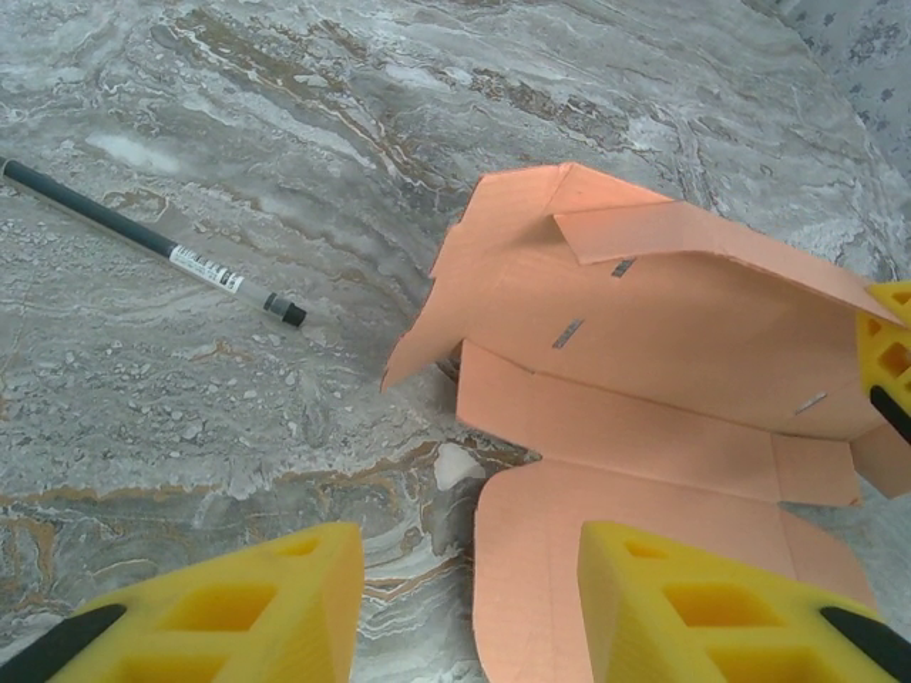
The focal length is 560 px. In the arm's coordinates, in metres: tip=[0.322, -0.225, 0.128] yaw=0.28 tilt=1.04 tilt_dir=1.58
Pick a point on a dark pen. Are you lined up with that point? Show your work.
Dark pen: at (150, 245)
Going straight down, the gripper lands at: (329, 607)
Error right in the picture ≈ -0.084 m
Error up in the picture ≈ 0.120 m
Picture right, in the arm's axes = (cos(yaw), sin(yaw)) = (cos(0.28), sin(0.28)) = (0.961, 0.276)
Picture up, in the arm's axes = (-sin(yaw), cos(yaw)) = (-0.276, 0.961)
Move = error right × picture right + error up × picture up = -0.084 × (0.961, 0.276) + 0.120 × (-0.276, 0.961) = (-0.114, 0.092) m
Goal = tip + move = (0.322, -0.225) + (-0.114, 0.092) = (0.208, -0.133) m
Length of the move = √((-0.114)² + 0.092²) = 0.146 m
Lined up (within 0.02 m)? 0.146 ≥ 0.02, so no
